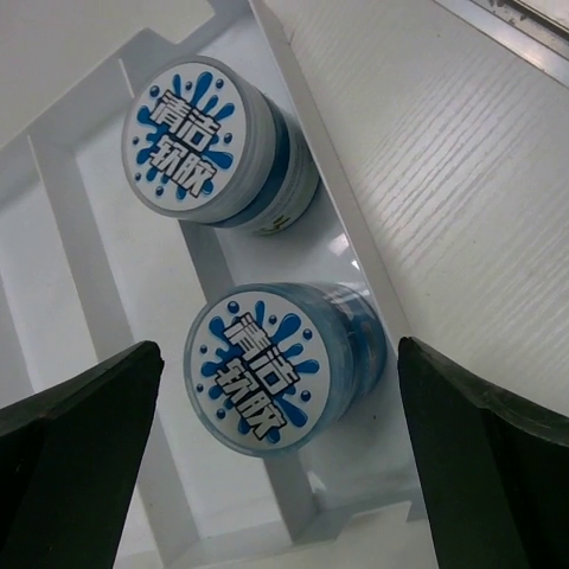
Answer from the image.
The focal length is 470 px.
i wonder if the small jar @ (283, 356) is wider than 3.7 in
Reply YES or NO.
NO.
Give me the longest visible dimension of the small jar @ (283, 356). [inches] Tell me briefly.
3.5 in or so.
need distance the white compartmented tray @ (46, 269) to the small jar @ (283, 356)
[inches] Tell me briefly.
The distance is about 9.1 in.
